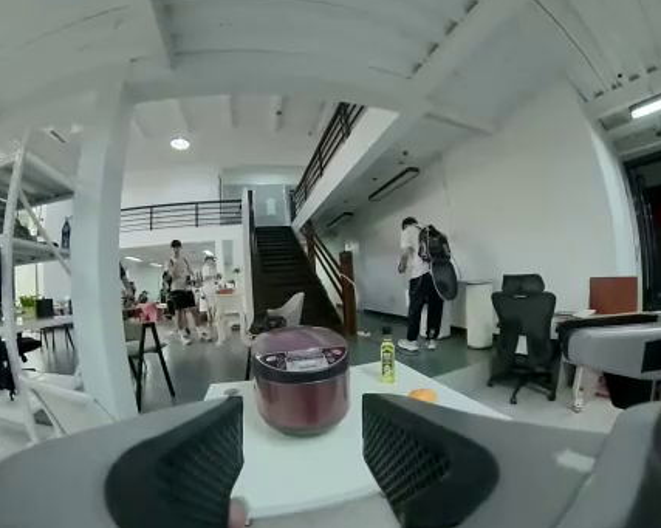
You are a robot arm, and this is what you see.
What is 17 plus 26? 17 plus 26 is 43.
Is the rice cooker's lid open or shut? The rice cooker's lid is shut.
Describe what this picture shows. A wide-angle view past two gripper jaws shows a rice cooker and a few small items on a white table, in a large white room with stairs, chairs and several people in the background.
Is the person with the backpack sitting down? No, the person with the backpack is standing.
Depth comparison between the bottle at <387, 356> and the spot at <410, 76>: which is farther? The spot at <410, 76>.
